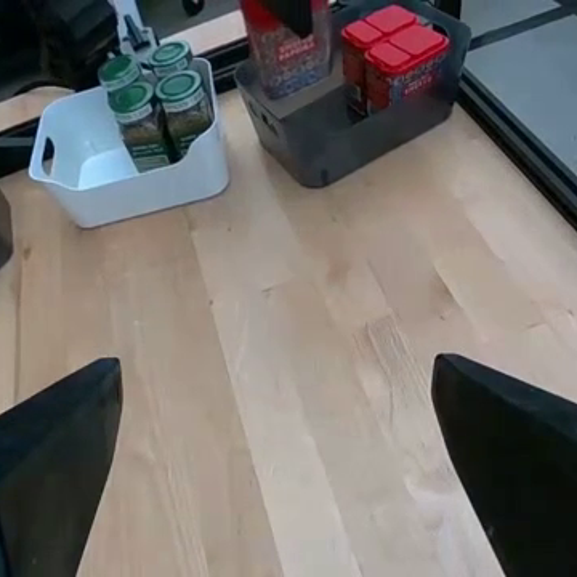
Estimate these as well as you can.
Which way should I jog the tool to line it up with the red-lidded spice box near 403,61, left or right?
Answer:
Right.
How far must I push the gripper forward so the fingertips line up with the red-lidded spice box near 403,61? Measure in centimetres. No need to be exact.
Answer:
41cm.
